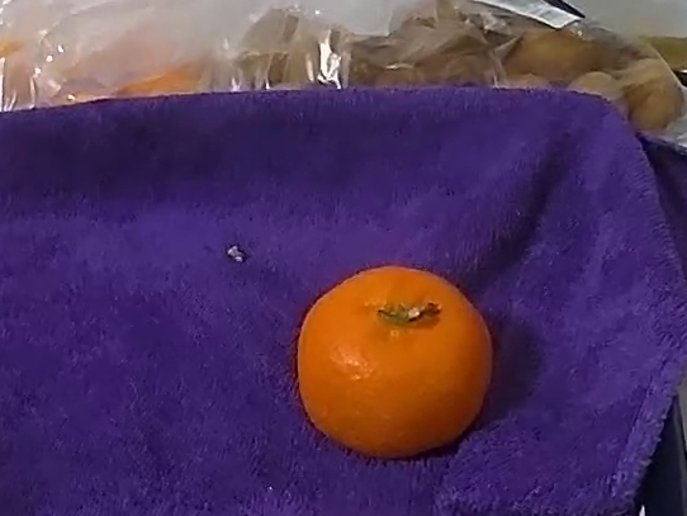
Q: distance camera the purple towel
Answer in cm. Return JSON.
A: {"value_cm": 21.6}
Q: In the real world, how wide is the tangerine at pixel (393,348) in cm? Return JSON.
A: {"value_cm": 4.1}
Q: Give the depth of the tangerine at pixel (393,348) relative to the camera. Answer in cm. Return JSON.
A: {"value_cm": 15.5}
